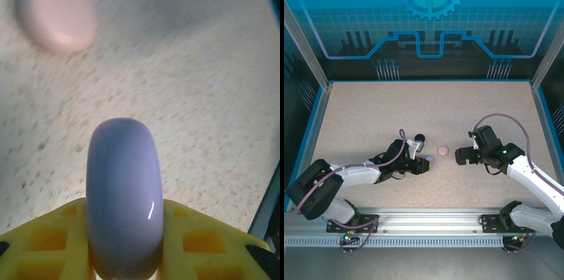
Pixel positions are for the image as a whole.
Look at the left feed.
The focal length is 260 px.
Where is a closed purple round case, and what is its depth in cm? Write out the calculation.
Location: (124, 194)
Edge pixels: (85, 198), (162, 198)
Size in the image = 162 - 85 = 77 px
Real size ≈ 1.9 cm
Depth = focal length · real size / size in the image = 260 · 1.9 / 77 = 6.4 cm
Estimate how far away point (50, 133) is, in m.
0.15
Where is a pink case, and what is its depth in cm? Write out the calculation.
Location: (59, 14)
Edge pixels: (18, 11), (96, 19)
Size in the image = √((96 - 18)² + (19 - 11)²) = 78 px
Real size ≈ 4.7 cm
Depth = focal length · real size / size in the image = 260 · 4.7 / 78 = 15.7 cm
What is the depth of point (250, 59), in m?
0.37
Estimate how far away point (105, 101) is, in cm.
18.4
